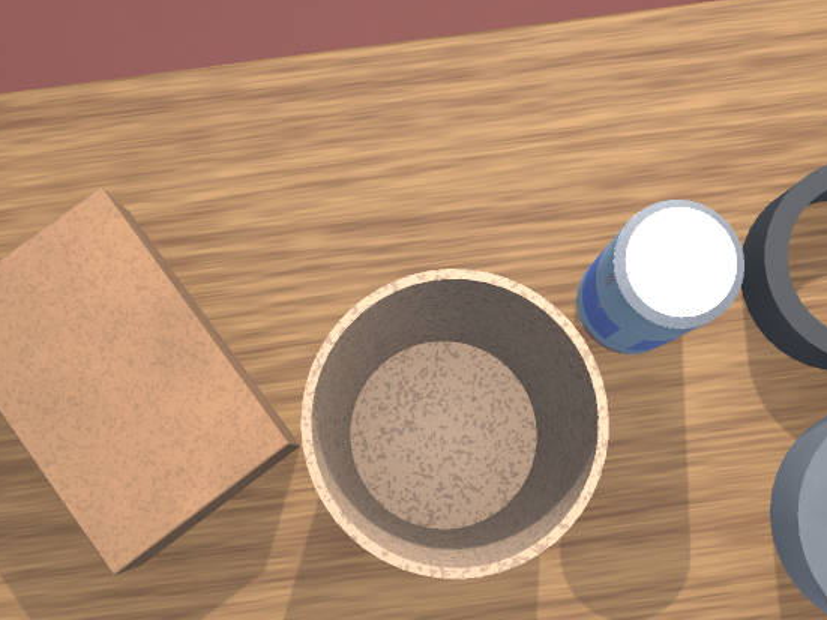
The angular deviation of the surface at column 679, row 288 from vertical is 90°.
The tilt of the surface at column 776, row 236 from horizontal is 1°.
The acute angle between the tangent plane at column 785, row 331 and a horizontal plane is 89°.
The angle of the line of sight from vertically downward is 7°.
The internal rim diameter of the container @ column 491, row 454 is 102 millimetres.
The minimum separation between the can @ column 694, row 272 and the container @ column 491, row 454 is 34 millimetres.
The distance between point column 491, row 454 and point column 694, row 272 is 167 millimetres.
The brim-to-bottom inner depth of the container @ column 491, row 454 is 187 millimetres.
